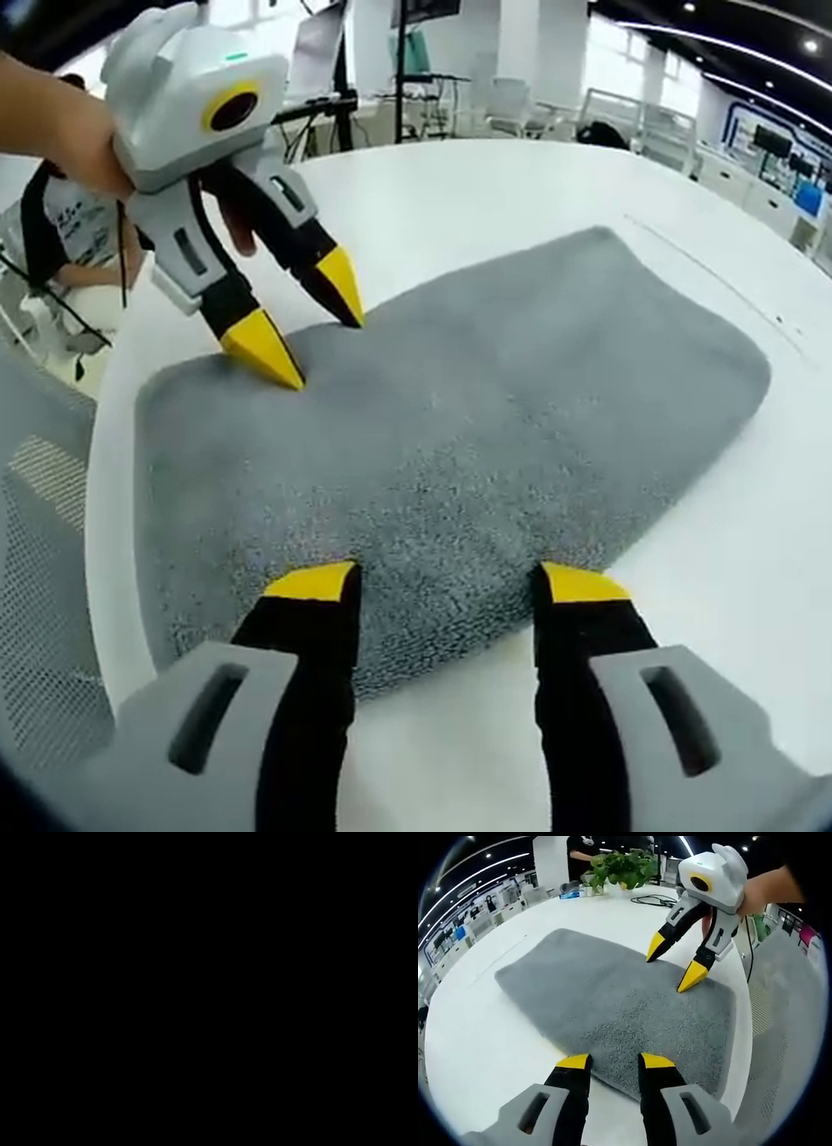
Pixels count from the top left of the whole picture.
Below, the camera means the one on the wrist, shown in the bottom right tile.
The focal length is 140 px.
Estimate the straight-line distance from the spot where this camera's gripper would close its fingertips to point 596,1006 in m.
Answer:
0.047

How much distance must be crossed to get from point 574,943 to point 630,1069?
21.7 centimetres

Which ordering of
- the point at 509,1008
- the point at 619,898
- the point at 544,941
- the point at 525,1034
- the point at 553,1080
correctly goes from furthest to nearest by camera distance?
the point at 619,898 > the point at 544,941 > the point at 509,1008 > the point at 525,1034 > the point at 553,1080

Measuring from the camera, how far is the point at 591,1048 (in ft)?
0.377

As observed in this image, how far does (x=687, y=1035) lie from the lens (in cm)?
11.8

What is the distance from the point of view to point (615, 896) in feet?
1.980

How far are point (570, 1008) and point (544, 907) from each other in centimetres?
78.2

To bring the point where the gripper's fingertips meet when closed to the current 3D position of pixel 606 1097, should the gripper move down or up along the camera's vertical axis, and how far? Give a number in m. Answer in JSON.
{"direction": "down", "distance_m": 0.045}

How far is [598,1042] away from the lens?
0.118 meters

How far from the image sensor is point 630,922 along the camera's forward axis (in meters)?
0.340

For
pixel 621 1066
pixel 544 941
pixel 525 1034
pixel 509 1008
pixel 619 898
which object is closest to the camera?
pixel 621 1066

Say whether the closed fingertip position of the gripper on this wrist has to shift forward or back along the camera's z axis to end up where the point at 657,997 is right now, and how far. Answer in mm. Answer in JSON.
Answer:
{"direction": "forward", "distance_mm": 24}

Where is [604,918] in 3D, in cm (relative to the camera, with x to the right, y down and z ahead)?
(-5.0, -22.3, 36.6)

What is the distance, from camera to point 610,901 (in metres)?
0.527

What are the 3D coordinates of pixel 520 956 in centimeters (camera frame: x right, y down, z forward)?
(-23.5, -8.5, 25.1)

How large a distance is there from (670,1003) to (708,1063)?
7.8 centimetres

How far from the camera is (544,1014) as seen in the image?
13.9 centimetres

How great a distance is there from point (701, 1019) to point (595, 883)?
2.405ft

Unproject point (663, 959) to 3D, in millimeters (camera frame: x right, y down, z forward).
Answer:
(75, -60, 232)

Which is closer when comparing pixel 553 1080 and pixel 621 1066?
pixel 553 1080

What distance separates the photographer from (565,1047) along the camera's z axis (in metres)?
0.117

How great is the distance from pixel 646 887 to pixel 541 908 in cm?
95.3

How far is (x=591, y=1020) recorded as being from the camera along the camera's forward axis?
0.437ft

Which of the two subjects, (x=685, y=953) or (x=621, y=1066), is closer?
(x=621, y=1066)

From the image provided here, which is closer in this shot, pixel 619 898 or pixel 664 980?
pixel 664 980

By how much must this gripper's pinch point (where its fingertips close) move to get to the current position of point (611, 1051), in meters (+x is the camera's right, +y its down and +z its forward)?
(-0.006, 0.002, -0.011)

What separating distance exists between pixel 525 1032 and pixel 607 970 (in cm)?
13.6
